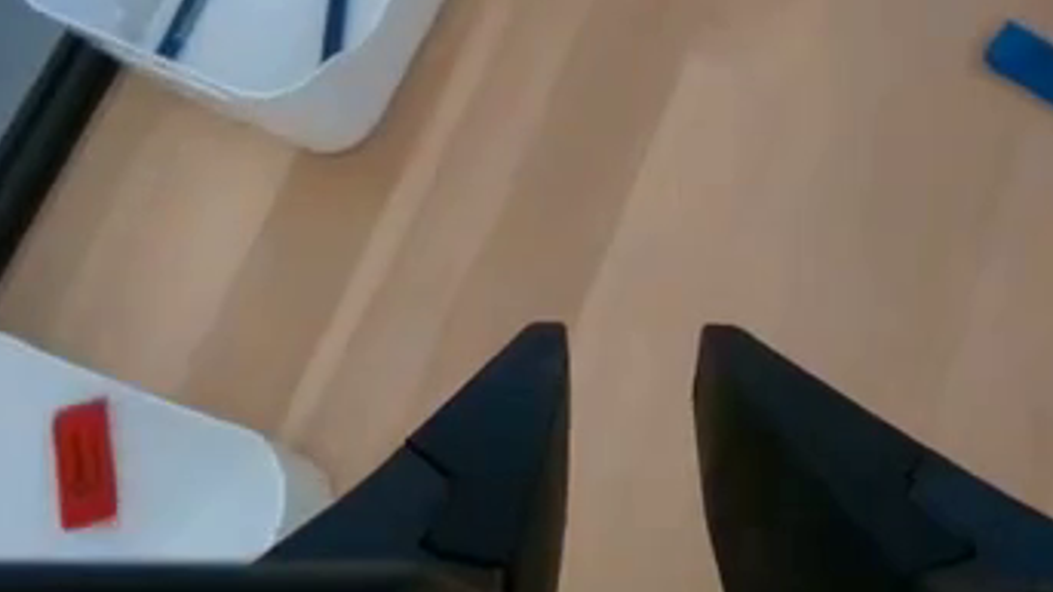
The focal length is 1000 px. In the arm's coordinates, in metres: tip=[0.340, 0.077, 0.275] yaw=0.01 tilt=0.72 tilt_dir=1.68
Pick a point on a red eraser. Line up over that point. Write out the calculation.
Red eraser: at (87, 473)
Spot straight below the gripper: (639, 528)
Offset right in the picture ≈ -0.218 m
Offset up in the picture ≈ 0.020 m
Picture right, in the arm's axes = (cos(yaw), sin(yaw)) = (cos(0.01), sin(0.01)) = (1.000, 0.010)
Picture up, in the arm's axes = (-sin(yaw), cos(yaw)) = (-0.010, 1.000)
Move = offset right * picture right + offset up * picture up = -0.218 * (1.000, 0.010) + 0.020 * (-0.010, 1.000) = (-0.218, 0.018) m
Target = tip + move = (0.340, 0.077) + (-0.218, 0.018) = (0.122, 0.095) m
Length of the move = sqrt((-0.218)^2 + 0.018^2) = 0.219 m
Lined up before moving (within 0.02 m)? 0.219 >= 0.02, so no
